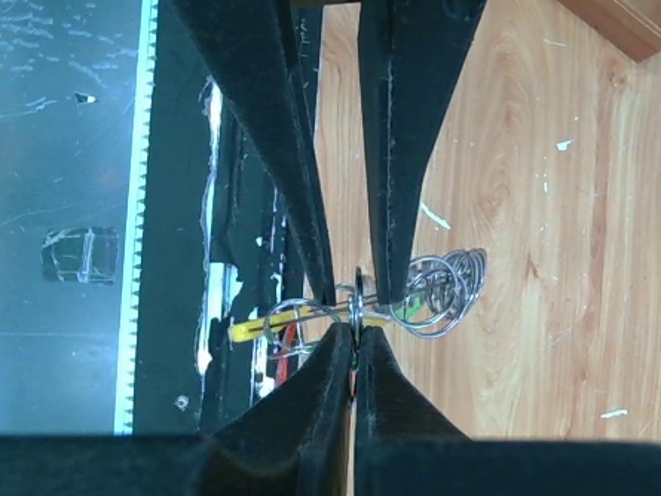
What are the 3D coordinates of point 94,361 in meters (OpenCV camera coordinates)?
(-0.193, 0.093, 0.488)

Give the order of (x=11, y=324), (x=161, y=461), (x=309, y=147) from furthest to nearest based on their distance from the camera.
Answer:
(x=11, y=324), (x=309, y=147), (x=161, y=461)

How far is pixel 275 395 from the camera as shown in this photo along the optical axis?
3.82 inches

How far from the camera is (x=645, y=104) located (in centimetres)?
51.8

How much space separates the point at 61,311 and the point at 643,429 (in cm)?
52.5

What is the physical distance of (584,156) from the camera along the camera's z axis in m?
0.514

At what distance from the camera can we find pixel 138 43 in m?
0.495

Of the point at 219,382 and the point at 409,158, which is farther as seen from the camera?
the point at 219,382

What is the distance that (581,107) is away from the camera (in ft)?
1.688

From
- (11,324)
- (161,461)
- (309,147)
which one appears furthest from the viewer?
(11,324)

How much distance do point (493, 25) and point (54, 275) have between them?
0.433 m

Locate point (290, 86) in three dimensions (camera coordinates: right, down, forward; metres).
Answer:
(-0.007, -0.029, 0.107)

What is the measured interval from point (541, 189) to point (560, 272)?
0.078m

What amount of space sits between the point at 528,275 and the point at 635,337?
120 millimetres

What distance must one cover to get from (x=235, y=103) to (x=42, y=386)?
45.7 centimetres

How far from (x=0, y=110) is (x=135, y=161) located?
0.111 metres

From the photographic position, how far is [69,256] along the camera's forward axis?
1.602 ft

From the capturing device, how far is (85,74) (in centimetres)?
49.2

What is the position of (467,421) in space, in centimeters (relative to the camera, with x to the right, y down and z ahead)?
(12.2, 15.4, 50.2)

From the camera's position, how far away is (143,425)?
0.488 metres

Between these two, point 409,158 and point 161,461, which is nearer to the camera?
point 161,461

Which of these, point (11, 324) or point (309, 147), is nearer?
point (309, 147)

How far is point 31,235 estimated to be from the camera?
1.598 ft
